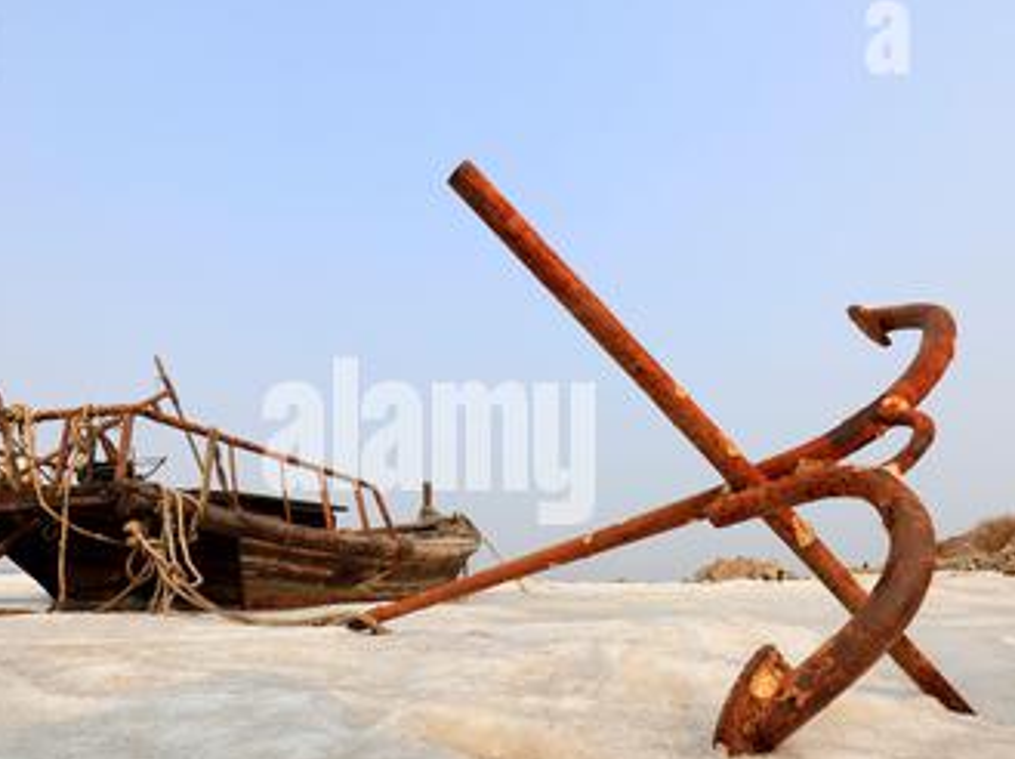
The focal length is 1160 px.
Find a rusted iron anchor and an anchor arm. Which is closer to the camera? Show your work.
Rusted iron anchor: at (757, 498), depth ≈ 187.5 cm
Anchor arm: at (859, 637), depth ≈ 148.3 cm
Compare the depths: 148.3 < 187.5
Answer: anchor arm
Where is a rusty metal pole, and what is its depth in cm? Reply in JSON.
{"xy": [680, 405], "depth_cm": 193.3}
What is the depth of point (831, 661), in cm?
150.1
